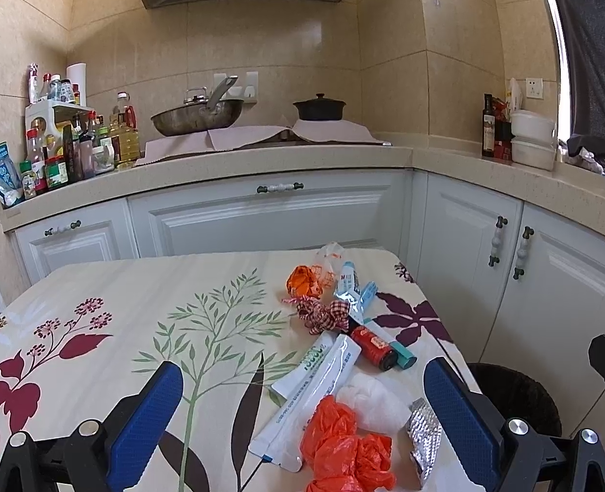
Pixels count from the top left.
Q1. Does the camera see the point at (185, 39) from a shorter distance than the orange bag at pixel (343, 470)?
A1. No

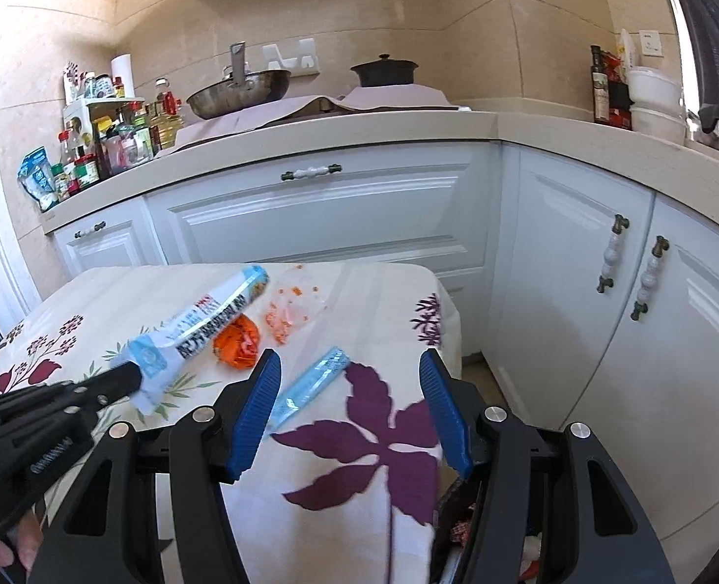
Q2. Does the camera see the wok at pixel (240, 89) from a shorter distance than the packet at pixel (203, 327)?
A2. No

